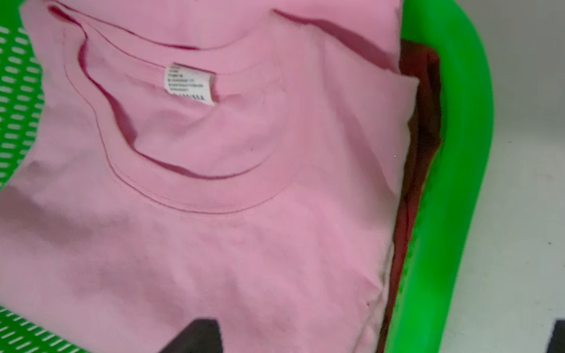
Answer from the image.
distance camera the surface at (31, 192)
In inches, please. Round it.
around 11 inches

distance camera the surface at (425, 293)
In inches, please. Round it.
around 6 inches

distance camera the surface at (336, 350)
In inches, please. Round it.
around 7 inches

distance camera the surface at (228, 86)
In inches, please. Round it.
around 8 inches

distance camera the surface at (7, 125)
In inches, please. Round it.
around 13 inches

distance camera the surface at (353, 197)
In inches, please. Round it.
around 7 inches

